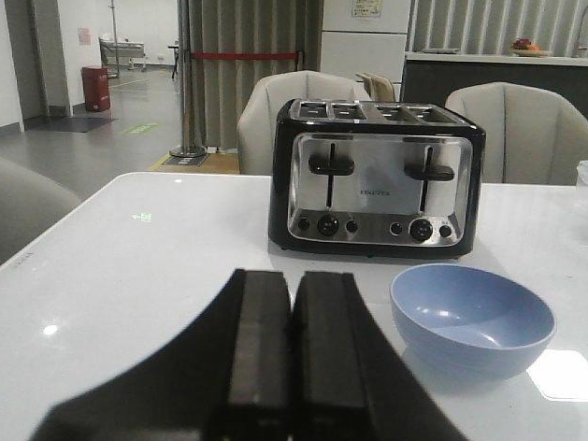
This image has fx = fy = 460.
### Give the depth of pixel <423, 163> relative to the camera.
0.547 meters

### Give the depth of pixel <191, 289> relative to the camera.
0.517 meters

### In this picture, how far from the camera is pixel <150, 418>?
0.062 meters

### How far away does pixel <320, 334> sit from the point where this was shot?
0.089 meters

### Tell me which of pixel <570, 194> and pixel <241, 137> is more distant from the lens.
pixel <241, 137>

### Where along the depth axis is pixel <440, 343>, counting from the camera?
0.360 meters

